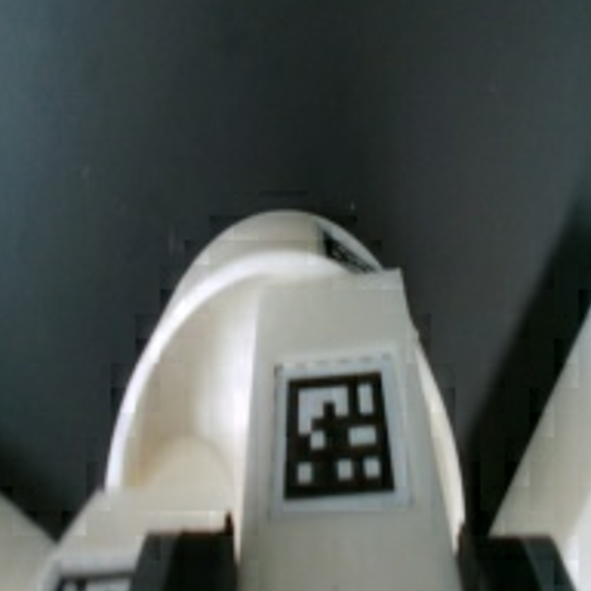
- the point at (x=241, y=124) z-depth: 14.6 centimeters
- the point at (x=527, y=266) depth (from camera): 15.3 centimeters
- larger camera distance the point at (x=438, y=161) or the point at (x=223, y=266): the point at (x=438, y=161)
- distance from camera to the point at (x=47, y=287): 15.4 centimeters
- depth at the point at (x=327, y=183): 14.9 centimeters
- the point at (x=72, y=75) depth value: 14.4 centimeters
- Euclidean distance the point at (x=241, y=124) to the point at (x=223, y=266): 3.3 centimeters
